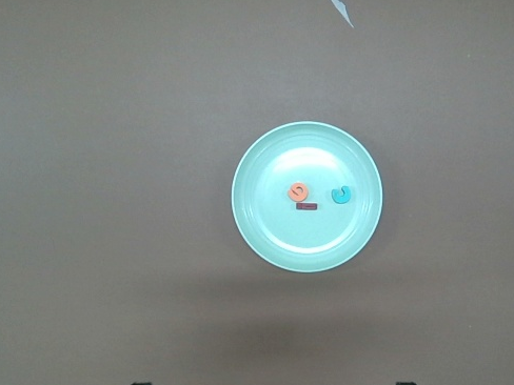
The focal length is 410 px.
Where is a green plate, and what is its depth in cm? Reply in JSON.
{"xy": [315, 156], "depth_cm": 54.4}
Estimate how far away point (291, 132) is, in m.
0.53
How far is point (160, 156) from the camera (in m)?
0.55
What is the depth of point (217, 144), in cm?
54.8
